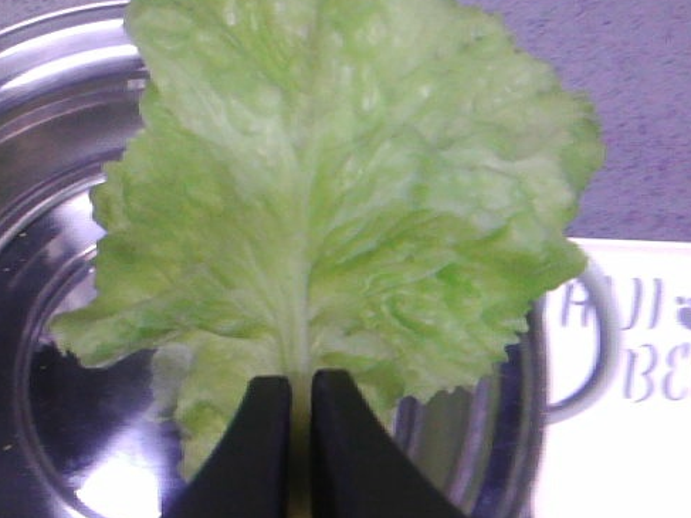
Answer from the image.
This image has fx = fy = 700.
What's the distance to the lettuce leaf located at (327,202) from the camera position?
About 14.7 cm.
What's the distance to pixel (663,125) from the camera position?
About 44.4 cm.
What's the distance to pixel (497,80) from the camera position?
About 15.5 cm.
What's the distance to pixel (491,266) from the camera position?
About 15.7 cm.
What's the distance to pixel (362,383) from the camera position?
About 14.5 cm.
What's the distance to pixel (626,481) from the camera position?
About 36.9 cm.
